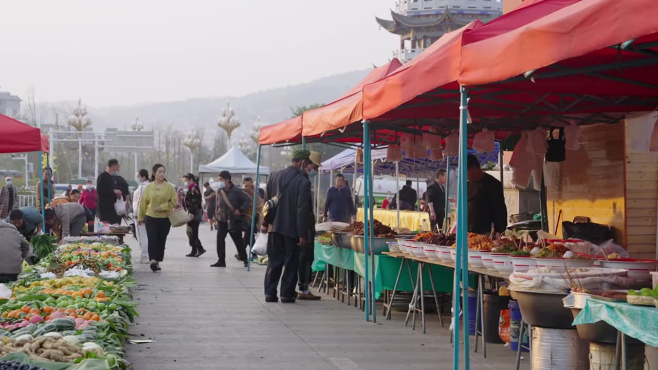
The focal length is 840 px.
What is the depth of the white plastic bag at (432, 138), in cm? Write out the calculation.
Edge pixels: (432, 126), (432, 150)
Actual size ≈ 34.4 cm
Size in pixels = 150 − 126 = 24 px
Distance from the camera = focal length × actual size / size in pixels = 840 × 34.4 / 24 = 1204.0 cm
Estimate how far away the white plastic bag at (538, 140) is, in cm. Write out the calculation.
Edge pixels: (538, 127), (538, 155)
Actual size ≈ 35.7 cm
Size in pixels = 155 − 127 = 28 px
Distance from the camera = focal length × actual size / size in pixels = 840 × 35.7 / 28 = 1071.0 cm
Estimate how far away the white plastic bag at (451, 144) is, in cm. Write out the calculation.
Edge pixels: (452, 133), (451, 156)
Actual size ≈ 34.0 cm
Size in pixels = √((452 − 451)² + (156 − 133)²) = 23 px
Distance from the camera = focal length × actual size / size in pixels = 840 × 34.0 / 23 = 1241.7 cm
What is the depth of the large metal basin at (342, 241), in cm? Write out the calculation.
Edge pixels: (330, 236), (350, 236)
Actual size ≈ 28.4 cm
Size in pixels = 350 − 330 = 20 px
Distance from the camera = focal length × actual size / size in pixels = 840 × 28.4 / 20 = 1192.8 cm
